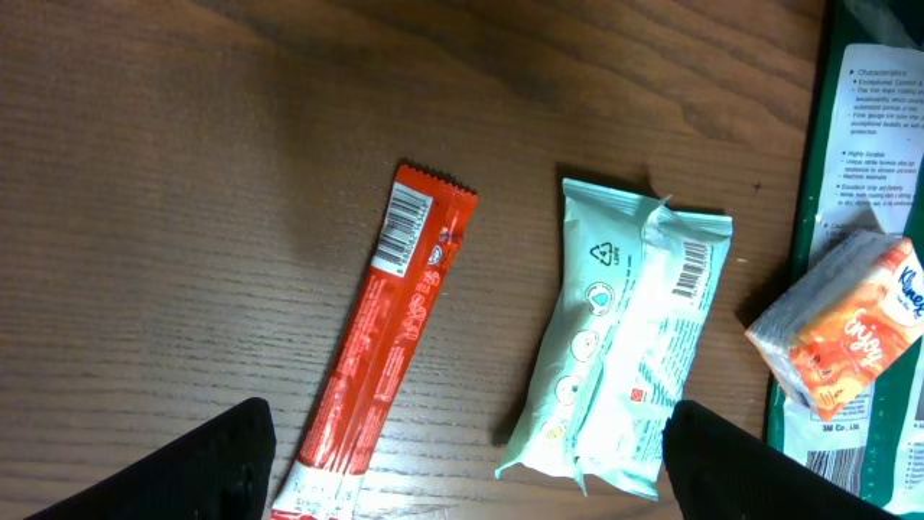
[request] Turn the picture upside down. Is the red stick pack at 430,207 now to the left or right of the pale green pack at 646,252?
1: left 2: right
[reply] 2
[request] If the camera photo were rotated 360 degrees, which side of the pale green pack at 646,252 would the red stick pack at 430,207 appear on: right or left?
1: left 2: right
[reply] 1
